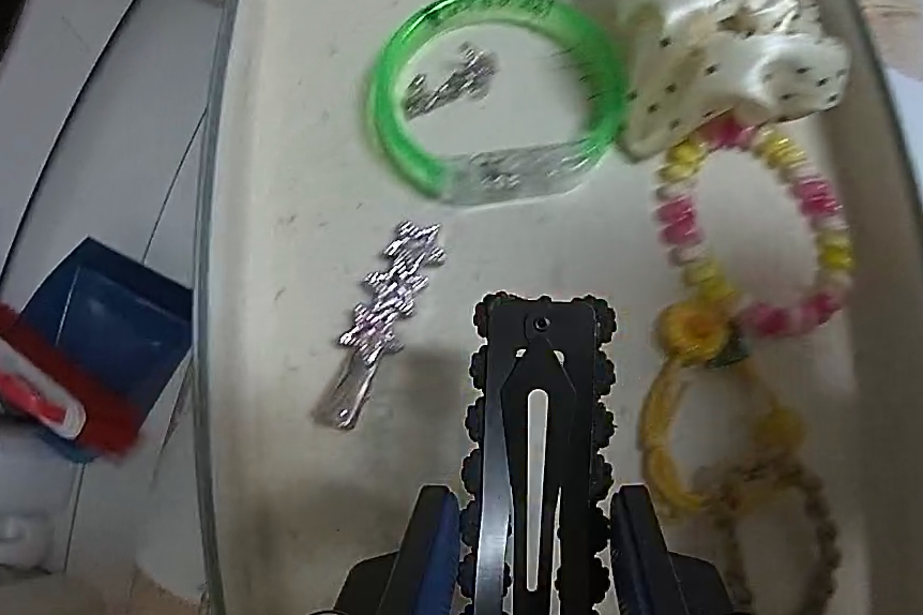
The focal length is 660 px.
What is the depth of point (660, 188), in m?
0.201
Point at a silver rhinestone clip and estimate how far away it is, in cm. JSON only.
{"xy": [384, 312], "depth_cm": 18.4}
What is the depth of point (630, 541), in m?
0.103
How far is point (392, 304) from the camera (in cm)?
18.5
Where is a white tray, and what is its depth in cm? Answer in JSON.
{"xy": [229, 248], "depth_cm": 17.1}
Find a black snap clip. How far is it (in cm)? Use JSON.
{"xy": [536, 494], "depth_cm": 12.2}
